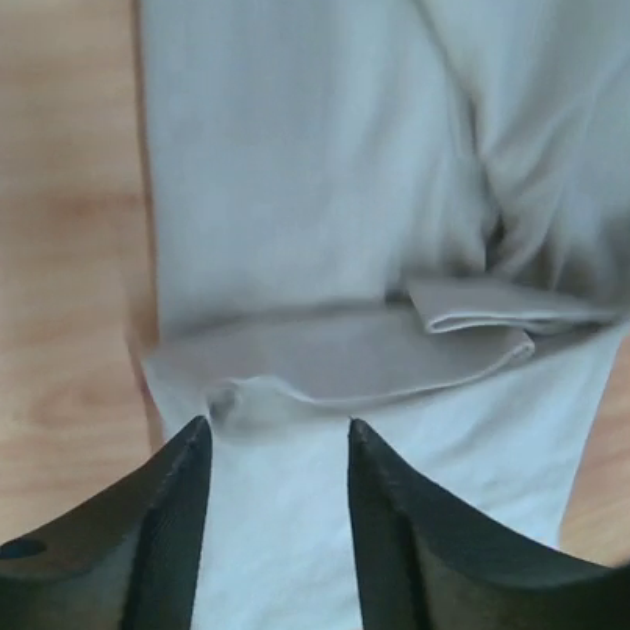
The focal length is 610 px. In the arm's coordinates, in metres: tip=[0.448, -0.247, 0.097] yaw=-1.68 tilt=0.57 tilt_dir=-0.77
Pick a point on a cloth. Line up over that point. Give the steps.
Cloth: at (416, 166)
Going straight down, the gripper lands at: (198, 320)
Offset right in the picture ≈ 0.083 m
Offset up in the picture ≈ 0.049 m
Picture right, in the arm's axes = (cos(yaw), sin(yaw)) = (cos(-1.68), sin(-1.68)) = (-0.109, -0.994)
Picture up, in the arm's axes = (-sin(yaw), cos(yaw)) = (0.994, -0.109)
Move = offset right · picture right + offset up · picture up = 0.083 · (-0.109, -0.994) + 0.049 · (0.994, -0.109) = (0.040, -0.088) m
Goal = tip + move = (0.448, -0.247) + (0.040, -0.088) = (0.488, -0.335) m
Length of the move = √(0.040² + (-0.088)²) = 0.097 m
Lined up before the move (within 0.02 m)? 0.097 ≥ 0.02, so no
